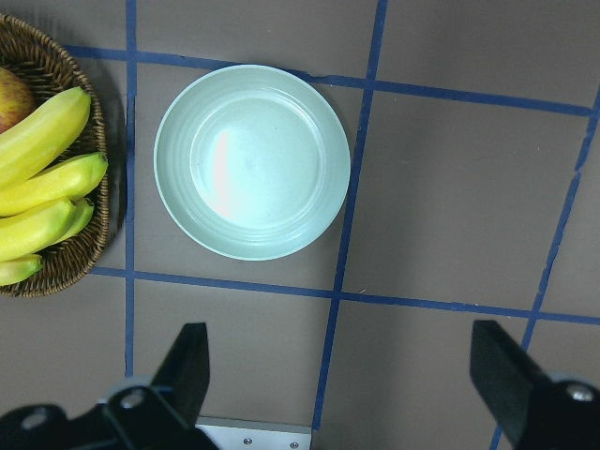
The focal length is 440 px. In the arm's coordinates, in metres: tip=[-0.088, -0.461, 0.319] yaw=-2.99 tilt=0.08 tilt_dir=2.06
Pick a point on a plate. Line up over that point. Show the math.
Plate: pixel (253, 154)
Spot straight below the gripper: (316, 177)
Gap right in the picture ≈ -0.064 m
Gap up in the picture ≈ 0.026 m
Picture right, in the arm's axes = (cos(yaw), sin(yaw)) = (cos(-2.99), sin(-2.99)) = (-0.989, -0.151)
Picture up, in the arm's axes = (-sin(yaw), cos(yaw)) = (0.151, -0.989)
Move = gap right × picture right + gap up × picture up = -0.064 × (-0.989, -0.151) + 0.026 × (0.151, -0.989) = (0.067, -0.016) m
Goal = tip + move = (-0.088, -0.461) + (0.067, -0.016) = (-0.021, -0.477) m
Distance to move = √(0.067² + (-0.016)²) = 0.069 m
Lined up already (within 0.02 m)? 0.069 ≥ 0.02, so no
